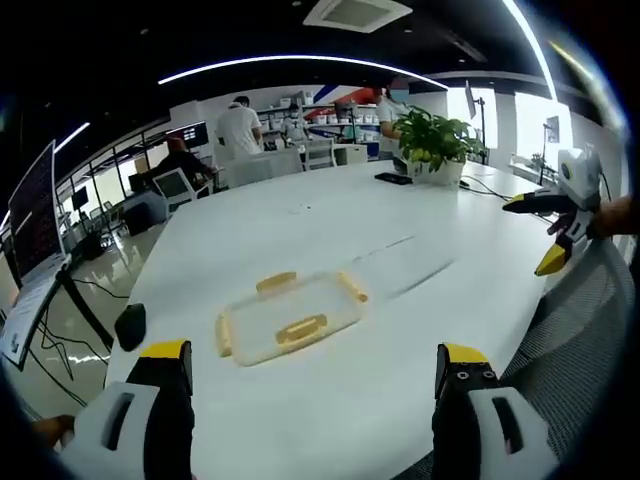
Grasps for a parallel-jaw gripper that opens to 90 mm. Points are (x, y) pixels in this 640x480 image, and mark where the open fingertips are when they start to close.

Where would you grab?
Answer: [[251, 301], [306, 279]]

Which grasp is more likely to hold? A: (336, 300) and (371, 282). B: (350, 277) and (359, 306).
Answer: A

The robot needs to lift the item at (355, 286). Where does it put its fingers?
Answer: [[342, 291], [362, 283]]

